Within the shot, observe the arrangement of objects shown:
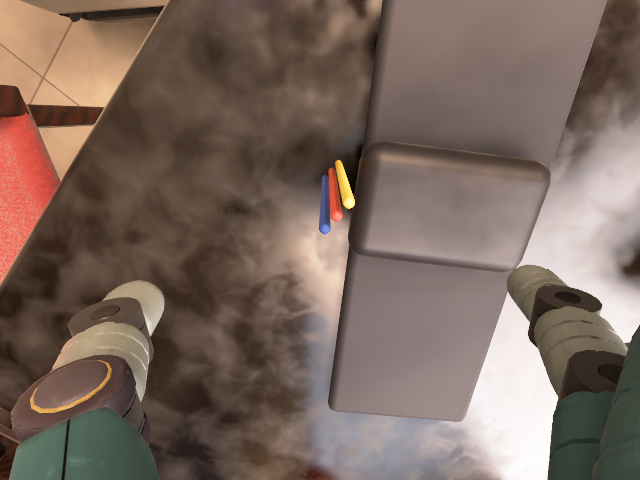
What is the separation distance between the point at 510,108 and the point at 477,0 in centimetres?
7.5

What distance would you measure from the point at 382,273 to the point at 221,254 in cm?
14.8

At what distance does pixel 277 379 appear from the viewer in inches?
14.07

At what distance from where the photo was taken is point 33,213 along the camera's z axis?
60.0cm

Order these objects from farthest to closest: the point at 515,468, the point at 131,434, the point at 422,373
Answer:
the point at 515,468, the point at 422,373, the point at 131,434

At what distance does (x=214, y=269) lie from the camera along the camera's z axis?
1.021 feet

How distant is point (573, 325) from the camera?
0.137 metres

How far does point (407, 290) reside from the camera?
0.295 meters

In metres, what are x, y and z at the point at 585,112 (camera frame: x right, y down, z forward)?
(0.208, -0.100, 0.257)

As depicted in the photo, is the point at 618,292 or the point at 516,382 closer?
the point at 618,292

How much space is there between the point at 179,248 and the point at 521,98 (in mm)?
304

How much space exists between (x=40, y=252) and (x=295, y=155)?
257 millimetres

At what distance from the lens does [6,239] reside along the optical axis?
61.9 centimetres

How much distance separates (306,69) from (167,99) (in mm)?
112

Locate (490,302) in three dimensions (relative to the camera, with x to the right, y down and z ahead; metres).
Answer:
(0.155, 0.057, 0.298)

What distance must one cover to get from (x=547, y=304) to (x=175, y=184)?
0.276 metres

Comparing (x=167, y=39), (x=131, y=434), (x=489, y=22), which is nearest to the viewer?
(x=131, y=434)

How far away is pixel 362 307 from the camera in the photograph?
302mm

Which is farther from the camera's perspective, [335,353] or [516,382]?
[516,382]

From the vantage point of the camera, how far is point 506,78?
233mm

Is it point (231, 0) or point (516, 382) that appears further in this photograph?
point (516, 382)

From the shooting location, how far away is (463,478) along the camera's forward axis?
1.341 ft

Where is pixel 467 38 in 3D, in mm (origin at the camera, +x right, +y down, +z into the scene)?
(101, -138, 225)
